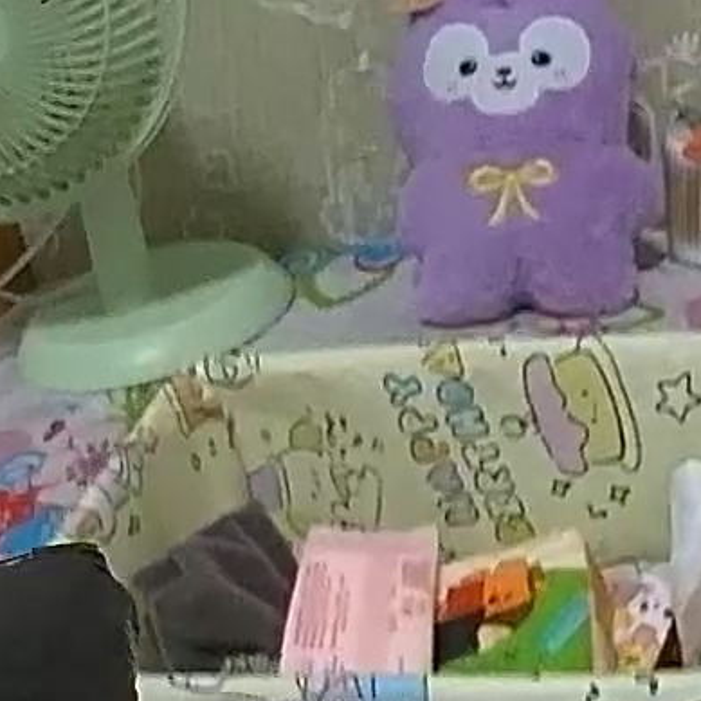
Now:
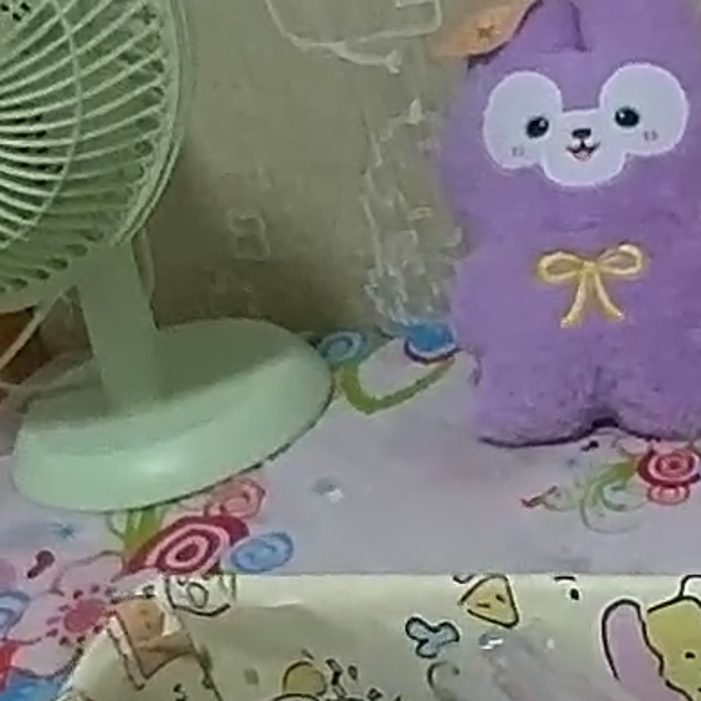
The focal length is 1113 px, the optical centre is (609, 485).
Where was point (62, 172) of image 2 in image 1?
[90, 97]
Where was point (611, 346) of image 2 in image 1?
[528, 241]
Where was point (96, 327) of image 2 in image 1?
[95, 241]
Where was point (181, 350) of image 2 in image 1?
[164, 263]
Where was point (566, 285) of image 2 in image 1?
[492, 193]
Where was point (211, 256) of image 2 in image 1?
[186, 189]
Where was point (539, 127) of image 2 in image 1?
[469, 67]
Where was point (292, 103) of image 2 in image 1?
[259, 55]
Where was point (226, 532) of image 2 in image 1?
hidden
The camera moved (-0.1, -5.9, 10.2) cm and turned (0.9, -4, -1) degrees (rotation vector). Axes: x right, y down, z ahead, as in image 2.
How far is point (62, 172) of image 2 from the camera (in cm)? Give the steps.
Match in image 1: (90, 97)
Lens distortion: too large to triangulate
Depth ≈ 36.7 cm
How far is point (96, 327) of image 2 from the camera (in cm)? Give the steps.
Match in image 1: (95, 241)
Lens distortion: too large to triangulate
Depth ≈ 49.8 cm
